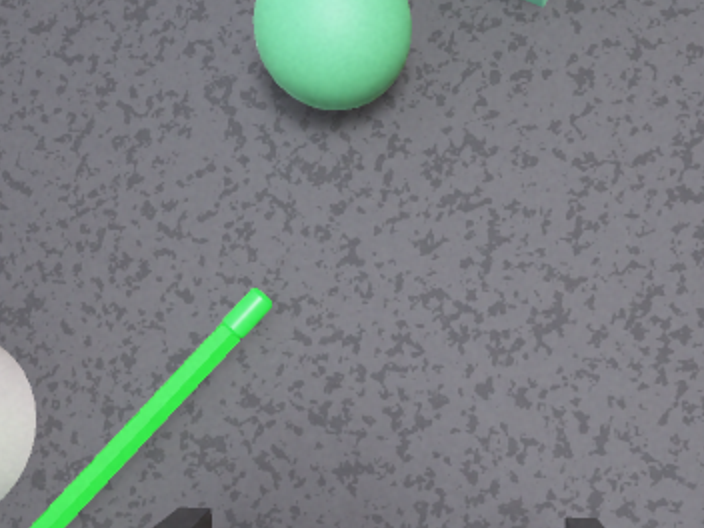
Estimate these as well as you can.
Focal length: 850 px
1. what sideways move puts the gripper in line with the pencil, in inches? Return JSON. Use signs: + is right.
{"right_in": -3.4}
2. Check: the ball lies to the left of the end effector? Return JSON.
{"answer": true}
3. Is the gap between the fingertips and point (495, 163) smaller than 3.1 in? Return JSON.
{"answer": false}
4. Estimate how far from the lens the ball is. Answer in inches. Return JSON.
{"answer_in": 8.4}
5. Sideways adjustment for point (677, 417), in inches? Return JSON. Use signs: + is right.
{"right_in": 2.8}
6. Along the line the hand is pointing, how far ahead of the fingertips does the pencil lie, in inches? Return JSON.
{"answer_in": 2.9}
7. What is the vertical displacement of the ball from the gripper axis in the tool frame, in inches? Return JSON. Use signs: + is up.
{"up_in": 3.8}
